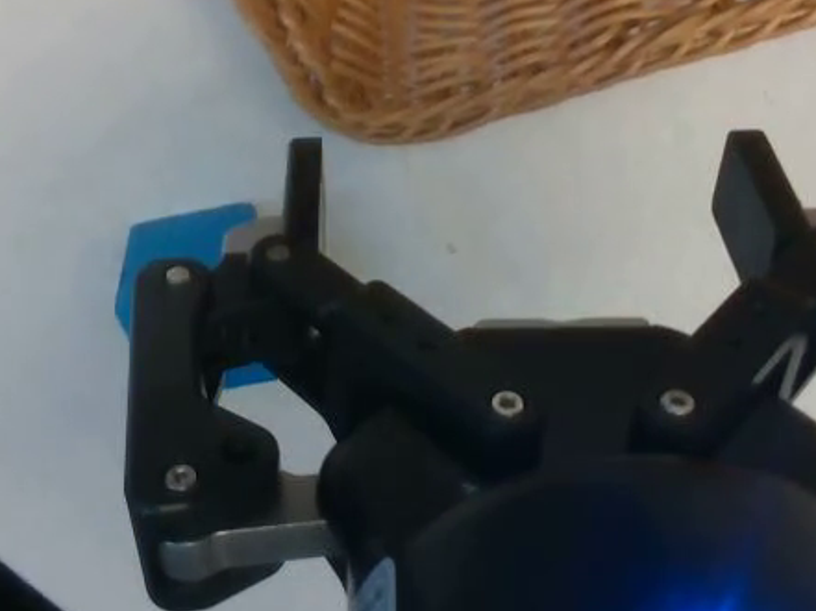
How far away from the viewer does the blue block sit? Around 42.0 cm
